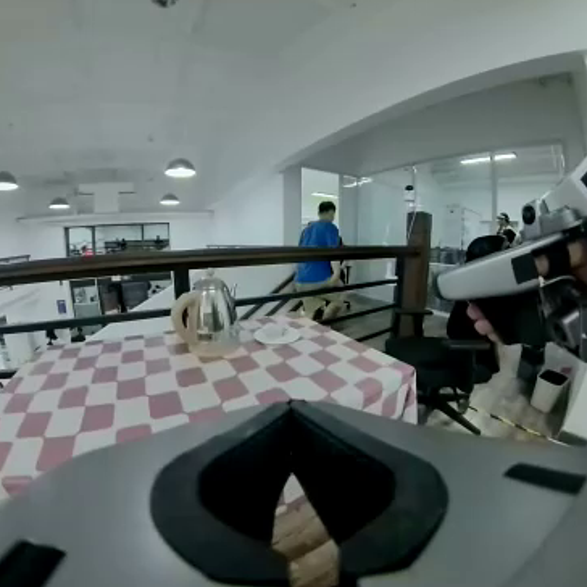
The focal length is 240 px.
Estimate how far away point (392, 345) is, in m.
1.355
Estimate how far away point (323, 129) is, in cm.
236.0
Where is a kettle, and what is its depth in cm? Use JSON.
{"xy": [208, 315], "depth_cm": 65.9}
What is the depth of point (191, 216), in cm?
649.9
